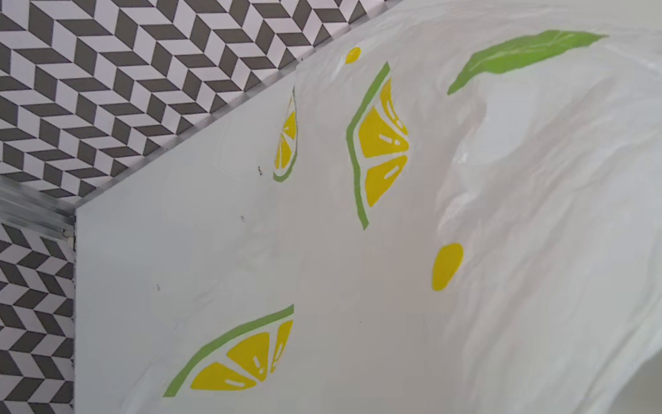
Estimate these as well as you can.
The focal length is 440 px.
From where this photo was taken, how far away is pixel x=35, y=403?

approximately 526 millimetres

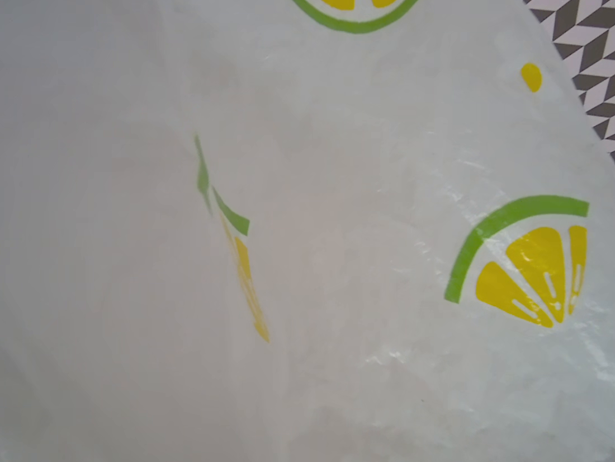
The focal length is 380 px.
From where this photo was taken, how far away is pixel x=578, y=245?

approximately 166 millimetres

